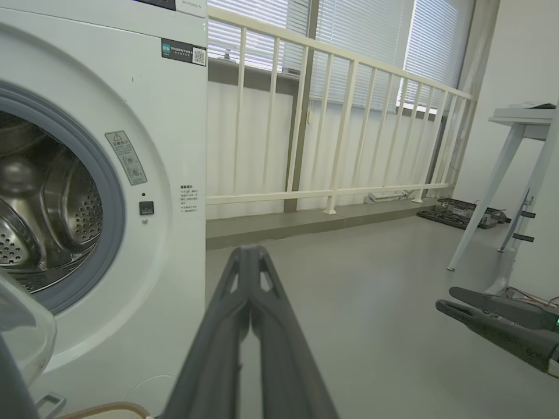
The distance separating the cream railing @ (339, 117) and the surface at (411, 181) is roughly one hundred ten centimetres.
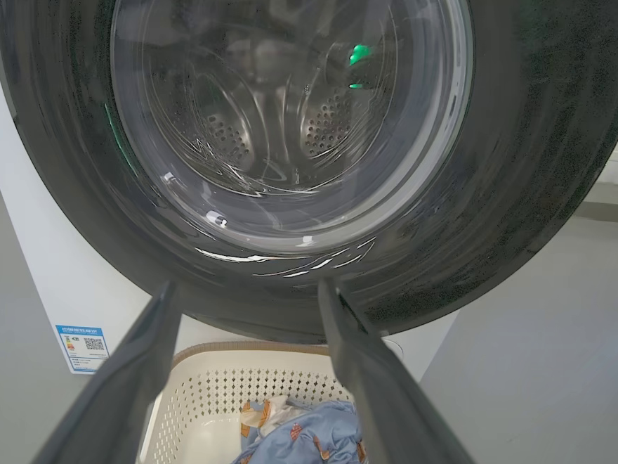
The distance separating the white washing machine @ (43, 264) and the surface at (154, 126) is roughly twenty-three centimetres.
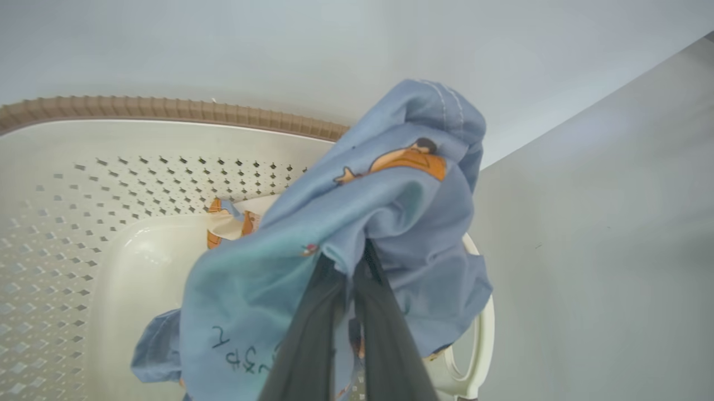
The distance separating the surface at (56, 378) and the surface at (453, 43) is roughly thirty-four centimetres.
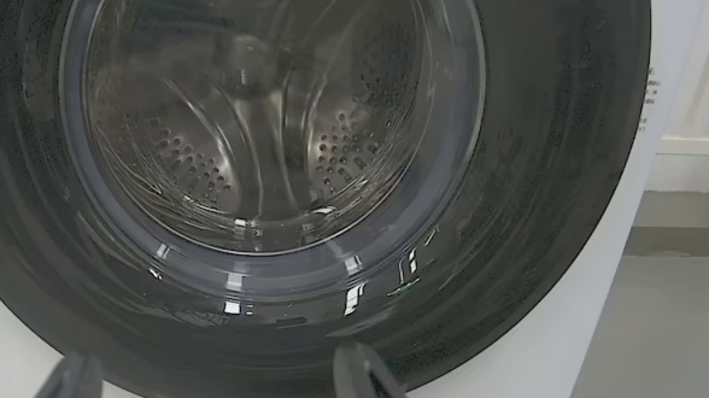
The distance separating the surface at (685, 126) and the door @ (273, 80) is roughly one hundred thirty-one centimetres.
